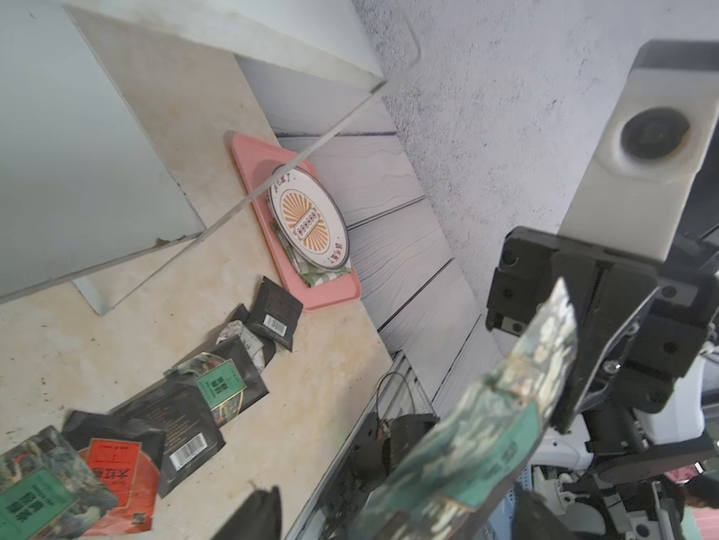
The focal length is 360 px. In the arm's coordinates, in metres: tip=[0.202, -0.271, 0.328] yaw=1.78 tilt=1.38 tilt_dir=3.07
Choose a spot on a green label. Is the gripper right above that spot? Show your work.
Green label: pixel (3, 524)
Where the gripper would land: below the picture
Offset right in the picture ≈ -0.011 m
Offset up in the picture ≈ 0.035 m
Picture right, in the arm's axes = (cos(yaw), sin(yaw)) = (cos(1.78), sin(1.78)) = (-0.208, 0.978)
Picture up, in the arm's axes = (-sin(yaw), cos(yaw)) = (-0.978, -0.208)
Move = offset right * picture right + offset up * picture up = -0.011 * (-0.208, 0.978) + 0.035 * (-0.978, -0.208) = (-0.032, -0.018) m
Goal = tip + move = (0.202, -0.271) + (-0.032, -0.018) = (0.170, -0.289) m
Length of the move = sqrt((-0.032)^2 + (-0.018)^2) = 0.037 m
Lined up (within 0.02 m)? 0.037 >= 0.02, so no
